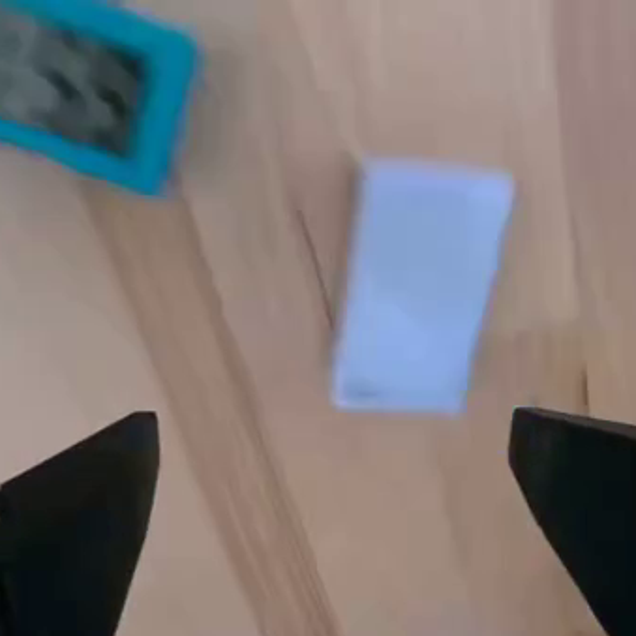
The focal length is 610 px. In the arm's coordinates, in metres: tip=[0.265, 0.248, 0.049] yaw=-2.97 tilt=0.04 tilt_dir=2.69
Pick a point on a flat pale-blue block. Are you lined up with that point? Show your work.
Flat pale-blue block: pixel (424, 282)
Spot straight below the gripper: (317, 320)
Gap right in the image: about 0.025 m
Gap up in the image: about 0.014 m
Image right, in the arm's axes = (cos(yaw), sin(yaw)) = (cos(-2.97), sin(-2.97)) = (-0.985, -0.171)
Image up, in the arm's axes = (-sin(yaw), cos(yaw)) = (0.171, -0.985)
Move = gap right * image right + gap up * image up = 0.025 * (-0.985, -0.171) + 0.014 * (0.171, -0.985) = (-0.022, -0.018) m
Target = tip + move = (0.265, 0.248) + (-0.022, -0.018) = (0.243, 0.230) m
Length of the move = sqrt((-0.022)^2 + (-0.018)^2) = 0.028 m
Lined up (within 0.02 m)? 0.028 >= 0.02, so no
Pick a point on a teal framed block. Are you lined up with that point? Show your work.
Teal framed block: pixel (29, 85)
Spot straight below the gripper: (317, 320)
Gap right in the image: about -0.063 m
Gap up in the image: about 0.059 m
Image right, in the arm's axes = (cos(yaw), sin(yaw)) = (cos(-2.97), sin(-2.97)) = (-0.985, -0.171)
Image up, in the arm's axes = (-sin(yaw), cos(yaw)) = (0.171, -0.985)
Move = gap right * image right + gap up * image up = -0.063 * (-0.985, -0.171) + 0.059 * (0.171, -0.985) = (0.072, -0.047) m
Target = tip + move = (0.265, 0.248) + (0.072, -0.047) = (0.337, 0.201) m
Length of the move = sqrt(0.072^2 + (-0.047)^2) = 0.086 m
Lined up (within 0.02 m)? 0.086 >= 0.02, so no
